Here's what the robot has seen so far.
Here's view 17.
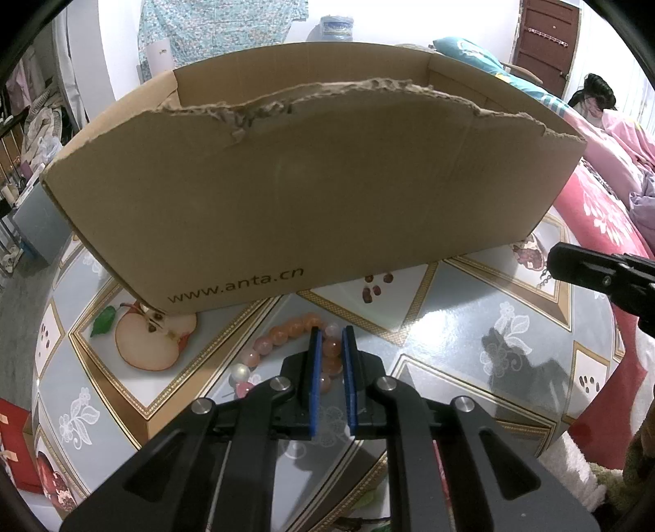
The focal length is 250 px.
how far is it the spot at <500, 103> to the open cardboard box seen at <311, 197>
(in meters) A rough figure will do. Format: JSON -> {"answer_m": 0.22}
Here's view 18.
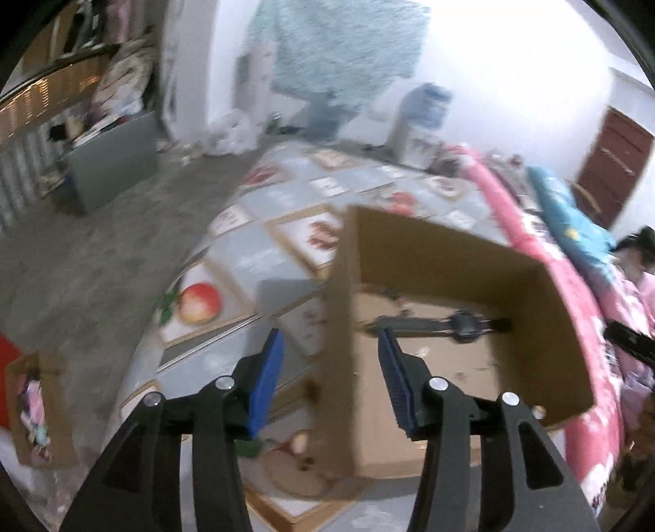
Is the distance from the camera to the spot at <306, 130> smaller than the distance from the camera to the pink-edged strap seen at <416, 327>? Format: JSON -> {"answer": false}
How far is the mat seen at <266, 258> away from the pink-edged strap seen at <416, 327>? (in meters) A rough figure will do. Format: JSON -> {"answer_m": 0.20}
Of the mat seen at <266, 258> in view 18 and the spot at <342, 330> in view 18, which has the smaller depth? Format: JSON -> {"answer": "spot at <342, 330> in view 18"}
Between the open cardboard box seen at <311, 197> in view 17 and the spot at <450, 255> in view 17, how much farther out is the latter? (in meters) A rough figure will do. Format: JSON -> {"answer_m": 0.07}
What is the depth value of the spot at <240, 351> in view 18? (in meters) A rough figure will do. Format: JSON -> {"answer_m": 0.23}
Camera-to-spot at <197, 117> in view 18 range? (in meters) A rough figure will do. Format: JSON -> {"answer_m": 1.29}
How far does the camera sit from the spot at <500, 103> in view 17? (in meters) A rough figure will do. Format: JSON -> {"answer_m": 0.15}
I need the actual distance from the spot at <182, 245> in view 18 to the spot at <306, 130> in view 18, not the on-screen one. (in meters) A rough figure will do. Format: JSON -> {"answer_m": 1.50}
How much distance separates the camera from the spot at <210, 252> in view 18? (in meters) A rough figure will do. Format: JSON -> {"answer_m": 0.30}
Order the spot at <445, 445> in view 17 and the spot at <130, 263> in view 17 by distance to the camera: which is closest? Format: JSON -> {"answer": "spot at <445, 445> in view 17"}
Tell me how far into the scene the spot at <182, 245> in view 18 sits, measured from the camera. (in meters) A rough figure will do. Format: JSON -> {"answer_m": 0.89}
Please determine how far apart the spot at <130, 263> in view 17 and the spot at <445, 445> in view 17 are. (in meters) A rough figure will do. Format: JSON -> {"answer_m": 0.14}
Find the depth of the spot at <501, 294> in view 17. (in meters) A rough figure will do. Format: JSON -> {"answer_m": 0.15}
